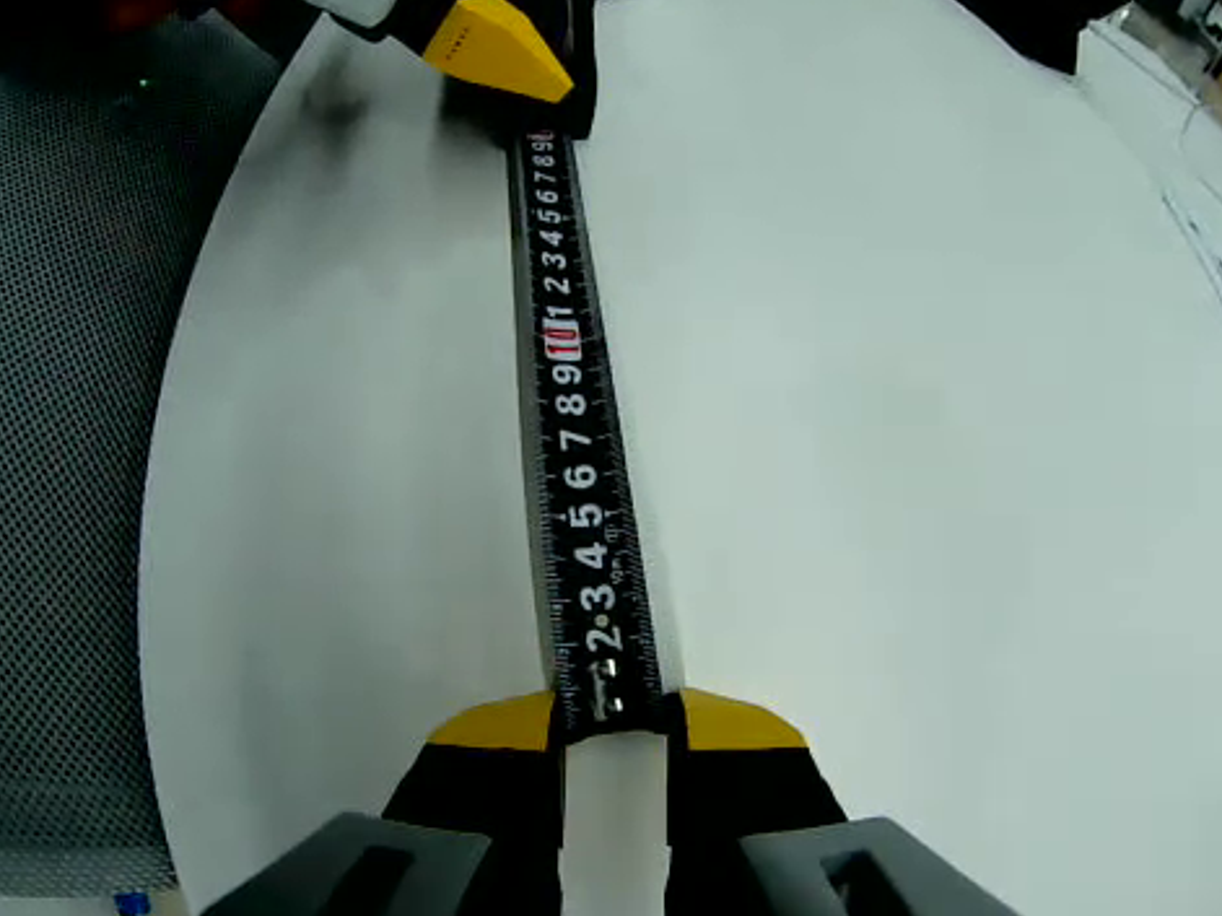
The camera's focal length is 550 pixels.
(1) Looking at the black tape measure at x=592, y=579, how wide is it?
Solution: 2 centimetres
